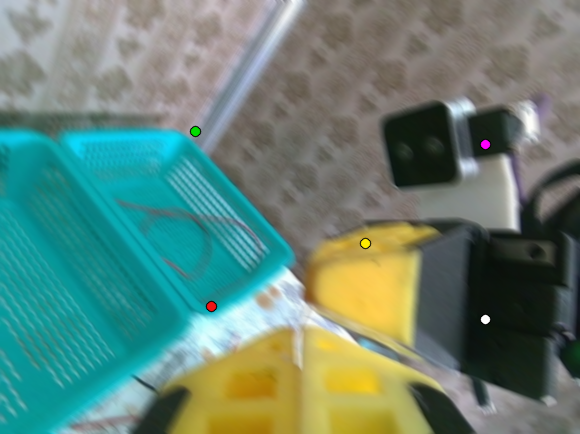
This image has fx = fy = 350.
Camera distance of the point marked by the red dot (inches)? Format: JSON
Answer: {"value_in": 18.0}
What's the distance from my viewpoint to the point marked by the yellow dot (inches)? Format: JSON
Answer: {"value_in": 5.7}
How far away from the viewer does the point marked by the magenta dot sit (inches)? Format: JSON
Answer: {"value_in": 6.5}
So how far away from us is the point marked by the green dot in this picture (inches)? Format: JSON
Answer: {"value_in": 33.6}
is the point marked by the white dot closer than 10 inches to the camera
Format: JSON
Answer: {"value": true}
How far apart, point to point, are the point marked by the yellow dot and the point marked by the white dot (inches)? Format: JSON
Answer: {"value_in": 2.5}
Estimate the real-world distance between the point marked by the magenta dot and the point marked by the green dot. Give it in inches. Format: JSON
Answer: {"value_in": 30.8}
